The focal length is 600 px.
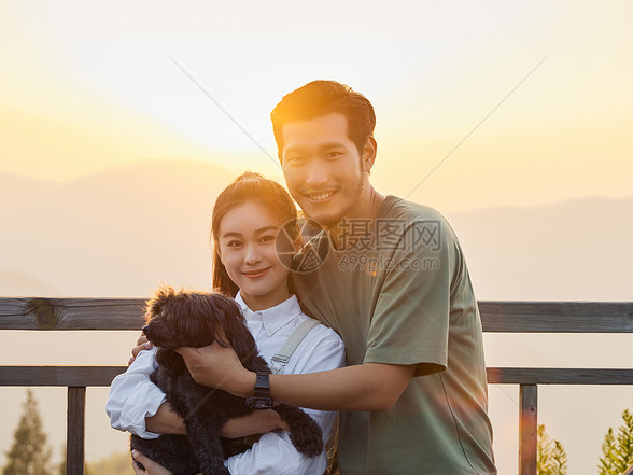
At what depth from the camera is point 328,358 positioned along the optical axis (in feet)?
5.78

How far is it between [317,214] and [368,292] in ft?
0.94

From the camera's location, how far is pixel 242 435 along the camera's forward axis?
175 centimetres

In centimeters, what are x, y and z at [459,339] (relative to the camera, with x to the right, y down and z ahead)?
(43, 31, 175)

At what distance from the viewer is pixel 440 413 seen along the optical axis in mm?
1701

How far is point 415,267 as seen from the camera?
5.18 feet

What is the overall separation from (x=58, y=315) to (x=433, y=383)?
1.44 metres

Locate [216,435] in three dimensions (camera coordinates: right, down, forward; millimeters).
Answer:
(-288, 576, 1747)

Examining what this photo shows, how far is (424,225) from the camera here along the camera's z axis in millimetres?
1628

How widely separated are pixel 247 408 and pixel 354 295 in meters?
0.46

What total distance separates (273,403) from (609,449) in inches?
100.0

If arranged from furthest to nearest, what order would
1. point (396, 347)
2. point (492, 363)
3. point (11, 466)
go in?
1. point (11, 466)
2. point (492, 363)
3. point (396, 347)

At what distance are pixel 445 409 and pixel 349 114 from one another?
3.07 ft

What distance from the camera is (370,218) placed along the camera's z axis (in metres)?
1.84

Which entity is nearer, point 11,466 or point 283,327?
point 283,327

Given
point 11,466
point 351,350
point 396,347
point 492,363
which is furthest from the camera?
point 11,466

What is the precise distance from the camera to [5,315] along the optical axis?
7.63ft

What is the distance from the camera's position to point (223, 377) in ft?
5.33

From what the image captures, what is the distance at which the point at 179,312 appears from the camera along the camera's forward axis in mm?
1750

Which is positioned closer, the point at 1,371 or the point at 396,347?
the point at 396,347

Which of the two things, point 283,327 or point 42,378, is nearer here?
point 283,327

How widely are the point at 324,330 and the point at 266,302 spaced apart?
23 cm

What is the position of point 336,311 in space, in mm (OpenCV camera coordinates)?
(64, 235, 1879)
